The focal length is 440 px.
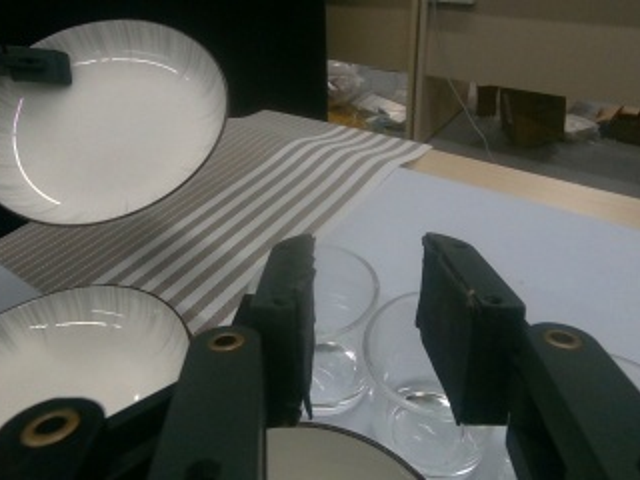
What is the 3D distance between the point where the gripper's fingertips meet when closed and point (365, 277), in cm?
14.2

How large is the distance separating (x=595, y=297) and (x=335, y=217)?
0.235 m

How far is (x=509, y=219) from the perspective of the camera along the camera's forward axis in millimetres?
413

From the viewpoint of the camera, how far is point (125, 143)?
33.5 centimetres

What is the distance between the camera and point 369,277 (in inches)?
9.75

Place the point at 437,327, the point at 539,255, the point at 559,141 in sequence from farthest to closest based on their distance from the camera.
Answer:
the point at 559,141 > the point at 539,255 > the point at 437,327

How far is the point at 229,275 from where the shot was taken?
0.383 metres

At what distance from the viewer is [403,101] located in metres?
2.163

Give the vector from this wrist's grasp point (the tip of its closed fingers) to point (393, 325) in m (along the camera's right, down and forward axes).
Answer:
(0.028, 0.039, 0.122)

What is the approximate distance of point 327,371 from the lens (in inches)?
11.36

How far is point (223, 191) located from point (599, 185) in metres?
1.613

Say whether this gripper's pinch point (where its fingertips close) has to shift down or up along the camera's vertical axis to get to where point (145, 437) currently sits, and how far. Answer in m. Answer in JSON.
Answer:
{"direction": "down", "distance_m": 0.022}

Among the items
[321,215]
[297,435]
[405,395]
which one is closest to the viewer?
[297,435]

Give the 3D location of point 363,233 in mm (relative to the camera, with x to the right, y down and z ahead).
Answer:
(41, -7, 415)

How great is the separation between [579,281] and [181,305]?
32.3cm

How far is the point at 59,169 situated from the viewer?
321 mm

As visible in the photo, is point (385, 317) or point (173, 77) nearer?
point (385, 317)

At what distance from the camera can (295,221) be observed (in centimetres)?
43.6

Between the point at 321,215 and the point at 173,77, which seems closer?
the point at 173,77

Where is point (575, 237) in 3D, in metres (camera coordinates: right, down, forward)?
(0.230, -0.003, 0.384)

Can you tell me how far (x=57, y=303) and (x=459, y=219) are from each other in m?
0.348

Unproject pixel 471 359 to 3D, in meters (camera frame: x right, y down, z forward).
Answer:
(0.026, 0.021, 0.074)

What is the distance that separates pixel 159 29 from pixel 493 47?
1463 mm

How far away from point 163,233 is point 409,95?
5.145 ft

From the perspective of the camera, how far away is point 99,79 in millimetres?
355

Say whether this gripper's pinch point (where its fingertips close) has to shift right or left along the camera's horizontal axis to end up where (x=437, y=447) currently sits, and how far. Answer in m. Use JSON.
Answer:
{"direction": "right", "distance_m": 0.053}

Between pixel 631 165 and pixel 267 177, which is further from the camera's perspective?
pixel 631 165
